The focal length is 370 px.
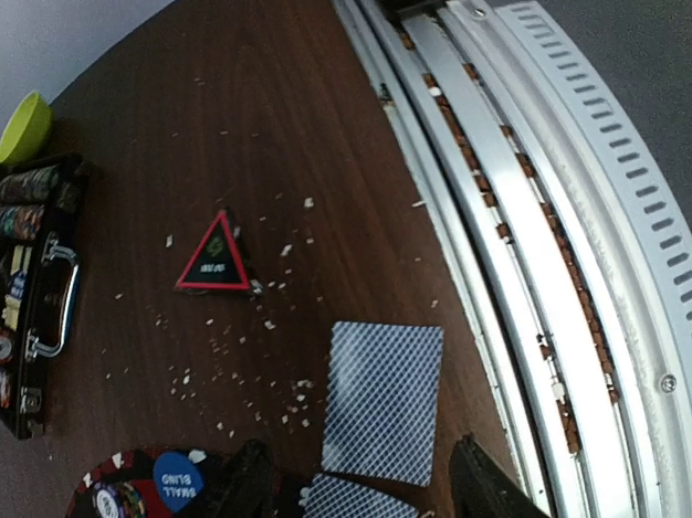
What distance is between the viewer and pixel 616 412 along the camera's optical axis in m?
0.147

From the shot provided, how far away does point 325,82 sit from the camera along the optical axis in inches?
10.03

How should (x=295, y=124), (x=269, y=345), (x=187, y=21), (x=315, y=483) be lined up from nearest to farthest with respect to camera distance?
(x=315, y=483) < (x=269, y=345) < (x=295, y=124) < (x=187, y=21)

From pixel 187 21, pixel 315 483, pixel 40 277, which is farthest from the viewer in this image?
pixel 187 21

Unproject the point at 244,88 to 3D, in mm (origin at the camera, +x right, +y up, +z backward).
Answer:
(-84, 141, -280)

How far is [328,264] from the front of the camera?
21.7 cm

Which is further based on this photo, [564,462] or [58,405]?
[58,405]

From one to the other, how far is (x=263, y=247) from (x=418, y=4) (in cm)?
22.0

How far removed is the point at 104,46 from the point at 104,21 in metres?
0.039

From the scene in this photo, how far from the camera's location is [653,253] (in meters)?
0.158

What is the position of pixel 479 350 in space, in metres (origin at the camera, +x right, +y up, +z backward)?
(0.069, -0.048, -0.181)

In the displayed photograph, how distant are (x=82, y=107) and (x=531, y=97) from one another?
1.669 ft

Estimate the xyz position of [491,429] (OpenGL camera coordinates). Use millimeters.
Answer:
(75, -88, -168)

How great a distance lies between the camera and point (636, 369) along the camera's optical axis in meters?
0.148

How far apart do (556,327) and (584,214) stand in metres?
0.065

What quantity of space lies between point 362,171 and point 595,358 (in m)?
0.173

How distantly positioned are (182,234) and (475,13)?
27.7cm

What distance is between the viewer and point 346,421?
19.0 centimetres

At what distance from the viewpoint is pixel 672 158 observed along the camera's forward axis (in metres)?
0.163

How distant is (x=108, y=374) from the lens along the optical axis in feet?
0.830

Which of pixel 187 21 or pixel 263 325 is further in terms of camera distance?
pixel 187 21

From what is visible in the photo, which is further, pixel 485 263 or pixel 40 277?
pixel 40 277

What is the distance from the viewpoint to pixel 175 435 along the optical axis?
0.221 meters
